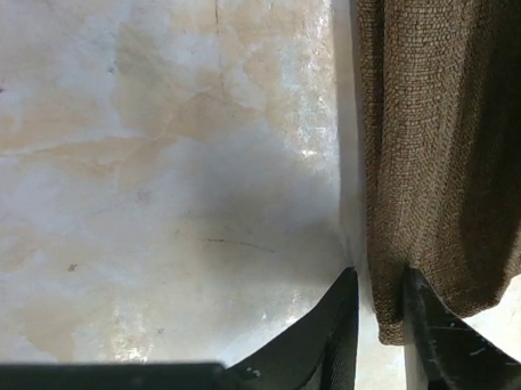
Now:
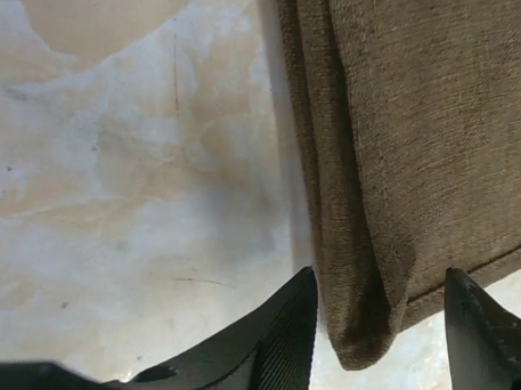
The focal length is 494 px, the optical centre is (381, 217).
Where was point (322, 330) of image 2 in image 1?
[365, 304]
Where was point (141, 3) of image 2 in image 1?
out of view
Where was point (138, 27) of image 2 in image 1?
out of view
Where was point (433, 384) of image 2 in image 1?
hidden
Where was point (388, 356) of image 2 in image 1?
hidden
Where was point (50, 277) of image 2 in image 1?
[55, 232]
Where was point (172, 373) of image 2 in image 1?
on the gripper
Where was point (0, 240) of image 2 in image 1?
out of view
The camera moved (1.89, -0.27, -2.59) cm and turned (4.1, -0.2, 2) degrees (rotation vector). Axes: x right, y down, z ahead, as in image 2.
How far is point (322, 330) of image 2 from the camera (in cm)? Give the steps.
In image 1: (365, 304)
Lens distortion: small
With the camera's turn undone = (365, 304) rotated by (-4.1, 0.2, -2) degrees = (370, 341)
Parallax in x = 370 - 322 = 48 px
Pixels from centre = 370 - 381 = -11 px
Depth = (focal length * move right - pixels from centre * move ahead) / parallax = (494 * 1.89 - (-11) * (-2.59)) / 48 = (933.66 - 28.49) / 48 = 905.17 / 48 = 18.9 cm
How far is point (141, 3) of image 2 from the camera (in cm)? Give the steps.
In image 1: out of view, so can't triangulate
Depth ≈ 11.6 cm
